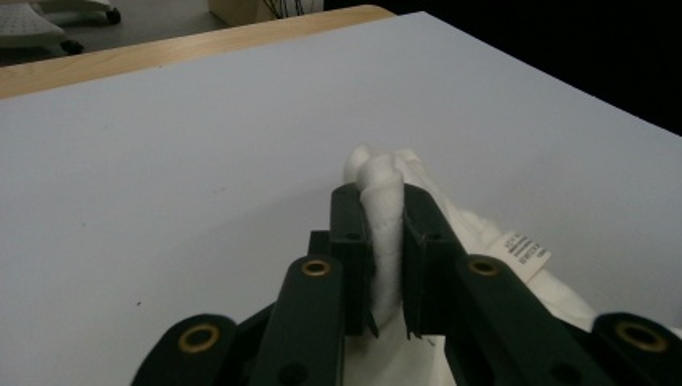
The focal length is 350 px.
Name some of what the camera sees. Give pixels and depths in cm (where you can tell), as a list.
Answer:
- white garment [383, 200]: 9.6 cm
- label [525, 251]
- pale table [177, 179]: 23.8 cm

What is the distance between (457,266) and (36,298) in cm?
20.6

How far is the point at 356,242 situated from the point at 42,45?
1767 mm

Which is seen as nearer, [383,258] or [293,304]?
[293,304]

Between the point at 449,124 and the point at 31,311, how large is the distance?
1.063ft

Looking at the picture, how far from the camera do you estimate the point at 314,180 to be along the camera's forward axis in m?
0.255

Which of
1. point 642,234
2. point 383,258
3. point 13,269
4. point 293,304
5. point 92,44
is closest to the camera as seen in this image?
point 293,304

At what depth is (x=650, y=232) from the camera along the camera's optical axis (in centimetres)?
26.5

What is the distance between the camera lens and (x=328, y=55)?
0.392 metres

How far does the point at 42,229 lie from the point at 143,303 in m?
0.081

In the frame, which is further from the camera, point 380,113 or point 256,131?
point 380,113

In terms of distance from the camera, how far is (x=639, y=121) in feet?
1.275

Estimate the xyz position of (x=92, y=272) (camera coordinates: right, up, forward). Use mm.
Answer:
(-133, -42, 185)

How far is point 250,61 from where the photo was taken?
14.11 inches

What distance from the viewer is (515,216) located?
0.846 feet

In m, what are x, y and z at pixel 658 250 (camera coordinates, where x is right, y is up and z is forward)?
(0.233, -0.042, 0.254)

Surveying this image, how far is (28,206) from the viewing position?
0.678 ft

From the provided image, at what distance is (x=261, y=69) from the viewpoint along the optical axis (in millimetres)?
351
